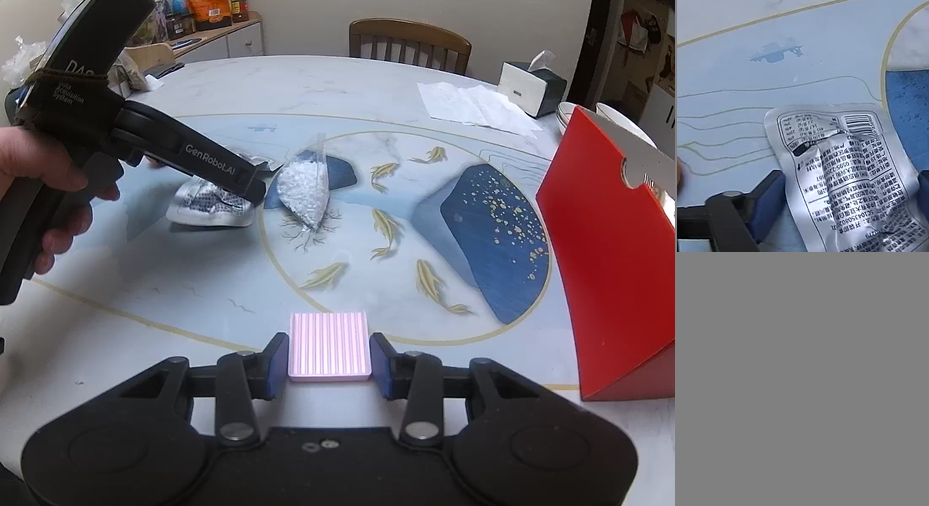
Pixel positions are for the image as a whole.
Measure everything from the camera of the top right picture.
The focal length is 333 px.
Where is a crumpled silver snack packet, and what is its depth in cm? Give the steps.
Position in the image: (850, 185)
Edge pixels: (788, 206), (914, 168)
Span in pixels = sqrt((914 - 788)^2 + (206 - 168)^2) = 132 px
Physical span ≈ 6.3 cm
Distance = focal length * physical span / span in pixels = 333 * 6.3 / 132 = 15.9 cm
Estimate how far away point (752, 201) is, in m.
0.105
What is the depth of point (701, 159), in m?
0.175
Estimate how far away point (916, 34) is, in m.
0.243
